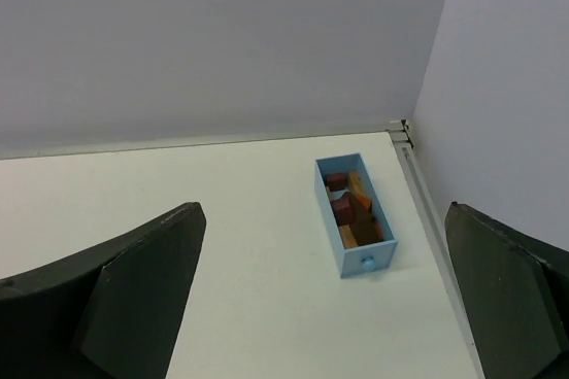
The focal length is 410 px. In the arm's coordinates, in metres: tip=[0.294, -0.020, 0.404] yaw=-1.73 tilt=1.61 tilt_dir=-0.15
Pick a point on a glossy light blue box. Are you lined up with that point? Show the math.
Glossy light blue box: pixel (368, 259)
Spot straight below the gripper: below the picture
Gap right in the picture ≈ 0.077 m
Gap up in the picture ≈ 0.190 m
Picture right, in the arm's axes = (cos(yaw), sin(yaw)) = (cos(-1.73), sin(-1.73)) = (-0.159, -0.987)
Picture up, in the arm's axes = (-sin(yaw), cos(yaw)) = (0.987, -0.159)
Move = gap right * picture right + gap up * picture up = 0.077 * (-0.159, -0.987) + 0.190 * (0.987, -0.159) = (0.175, -0.106) m
Goal = tip + move = (0.294, -0.020) + (0.175, -0.106) = (0.469, -0.126) m
Length of the move = sqrt(0.175^2 + (-0.106)^2) = 0.205 m
Lined up (within 0.02 m)? 0.205 >= 0.02, so no
